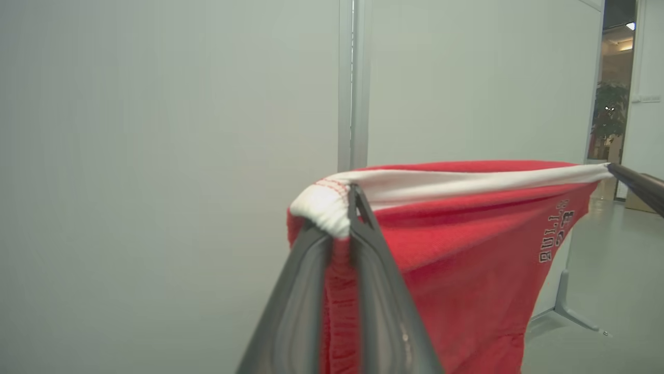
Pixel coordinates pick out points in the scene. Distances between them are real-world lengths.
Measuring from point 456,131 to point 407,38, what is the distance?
24.8 centimetres

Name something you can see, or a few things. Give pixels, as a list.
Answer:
- shorts (467, 244)

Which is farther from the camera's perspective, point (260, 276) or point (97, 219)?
point (260, 276)

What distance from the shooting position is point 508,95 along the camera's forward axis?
0.67 metres

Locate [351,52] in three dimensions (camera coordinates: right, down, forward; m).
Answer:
(0.040, -0.249, 0.498)

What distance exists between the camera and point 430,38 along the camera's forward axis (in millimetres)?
561

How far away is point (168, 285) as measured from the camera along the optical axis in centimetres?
43.2

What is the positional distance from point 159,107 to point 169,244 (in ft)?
0.74

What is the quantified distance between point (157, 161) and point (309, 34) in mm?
346

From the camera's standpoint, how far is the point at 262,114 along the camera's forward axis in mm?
452

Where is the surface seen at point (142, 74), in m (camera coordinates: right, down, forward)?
(-0.292, -0.162, 0.381)

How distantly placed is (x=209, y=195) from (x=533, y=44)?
2.907ft

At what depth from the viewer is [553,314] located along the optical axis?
0.85 meters

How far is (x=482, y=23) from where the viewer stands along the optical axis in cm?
60.6

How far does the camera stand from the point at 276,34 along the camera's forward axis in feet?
1.46

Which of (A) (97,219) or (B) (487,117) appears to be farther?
(B) (487,117)

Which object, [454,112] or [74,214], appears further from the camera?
[454,112]

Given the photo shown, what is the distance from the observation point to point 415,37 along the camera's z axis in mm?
546
